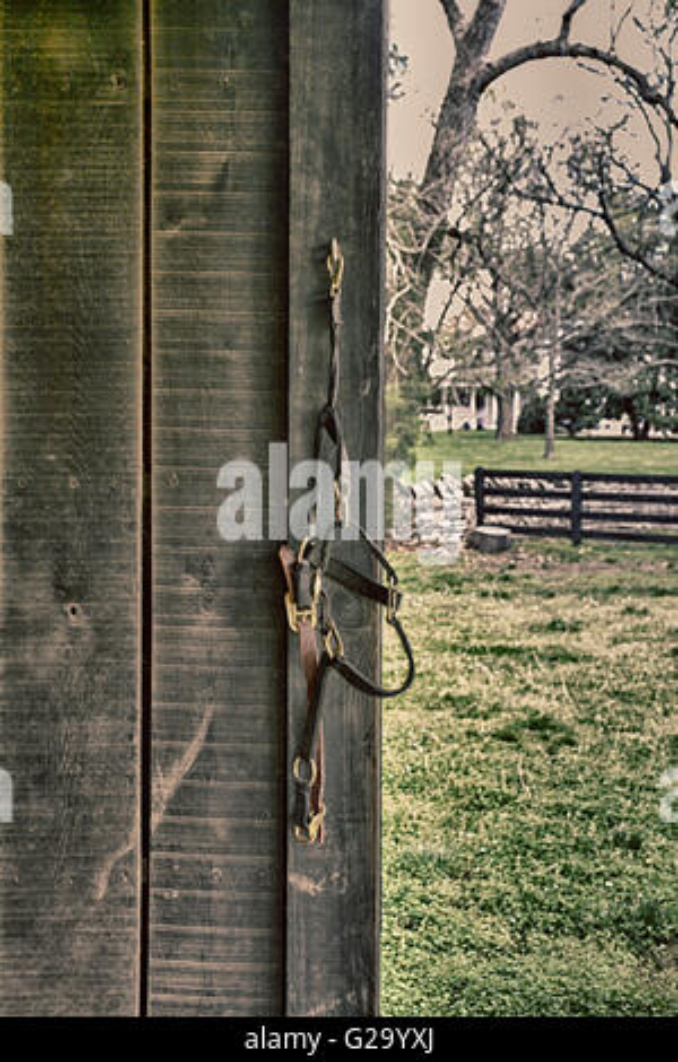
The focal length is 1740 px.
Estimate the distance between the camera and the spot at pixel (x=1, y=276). In camera coordinates, the spot at pixel (x=1, y=276) has a depth of 2.69 m.
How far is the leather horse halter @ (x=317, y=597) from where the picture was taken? Looking through the camera, the leather horse halter @ (x=317, y=597) is about 2.58 m away.
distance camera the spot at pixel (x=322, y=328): The distance between the lens and the spot at pixel (x=322, y=328) is 2.64 m.
